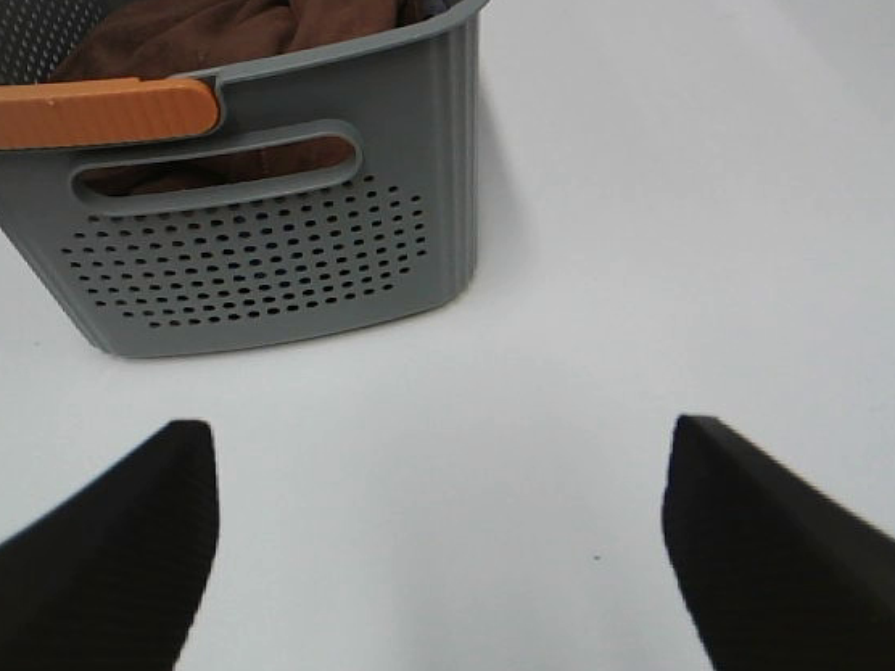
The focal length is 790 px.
<question>Would the orange handle at [74, 111] survive a crop that discards everything to the left of the gripper?</question>
<answer>no</answer>
<question>Pulling the brown towel at [251, 12] toward the side edge of the photo it's closest to: right or left?</question>
<answer>left</answer>
<question>If you push the orange handle at [74, 111] sideways from its left side, as seen from the camera, does it move away from the gripper or toward the gripper?</question>
<answer>toward the gripper</answer>
